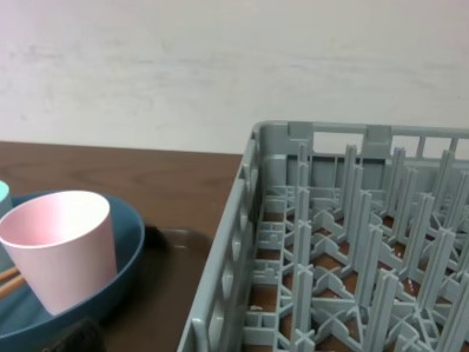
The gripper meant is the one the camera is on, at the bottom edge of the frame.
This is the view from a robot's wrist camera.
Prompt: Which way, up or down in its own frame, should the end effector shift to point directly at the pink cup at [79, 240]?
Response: down

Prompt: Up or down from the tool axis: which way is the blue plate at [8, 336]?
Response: down

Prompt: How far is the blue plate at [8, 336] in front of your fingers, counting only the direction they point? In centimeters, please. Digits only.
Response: 11.0

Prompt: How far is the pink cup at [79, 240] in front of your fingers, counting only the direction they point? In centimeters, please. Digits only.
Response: 15.6

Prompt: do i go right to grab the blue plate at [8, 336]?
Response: no

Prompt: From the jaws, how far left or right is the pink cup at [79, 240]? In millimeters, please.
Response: left 142

